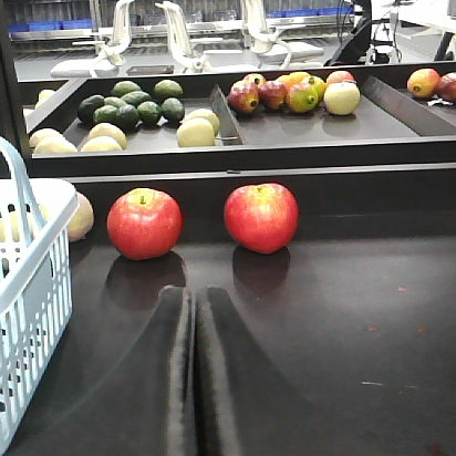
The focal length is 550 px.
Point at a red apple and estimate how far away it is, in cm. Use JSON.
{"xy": [144, 219], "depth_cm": 68.2}
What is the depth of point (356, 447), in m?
0.064
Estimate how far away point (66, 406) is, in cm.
48.1
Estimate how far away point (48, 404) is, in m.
0.483
